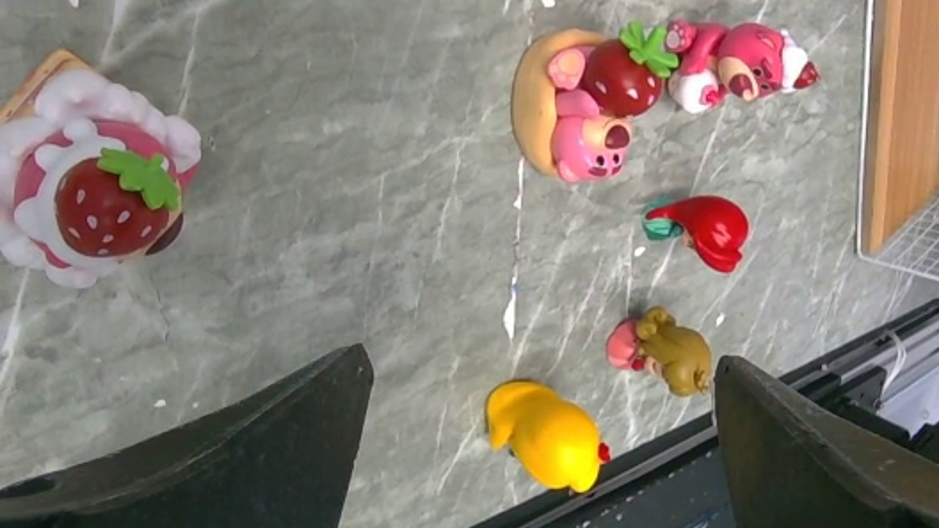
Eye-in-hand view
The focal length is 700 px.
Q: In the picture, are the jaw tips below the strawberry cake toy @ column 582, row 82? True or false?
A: True.
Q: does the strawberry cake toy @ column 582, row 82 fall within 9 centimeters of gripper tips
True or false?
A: False.
